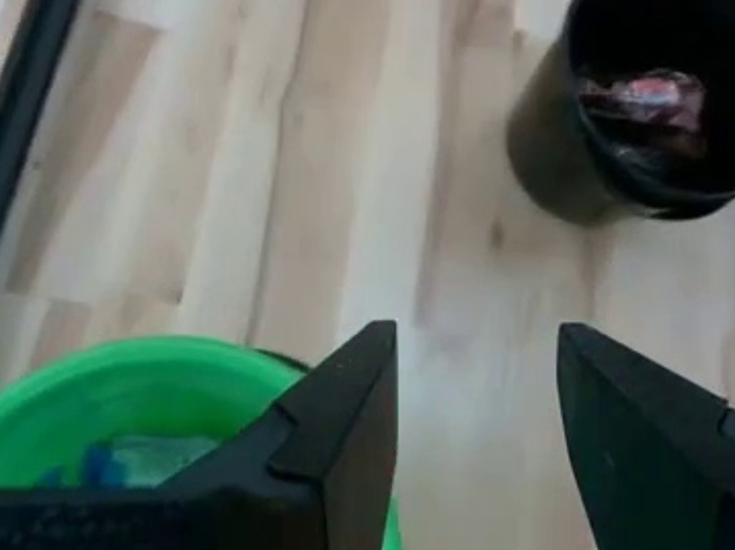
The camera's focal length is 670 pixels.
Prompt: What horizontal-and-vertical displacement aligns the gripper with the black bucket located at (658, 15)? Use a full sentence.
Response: Aiming the tool tip at the black bucket without moving forward requires 0.135 m right and 0.043 m up.

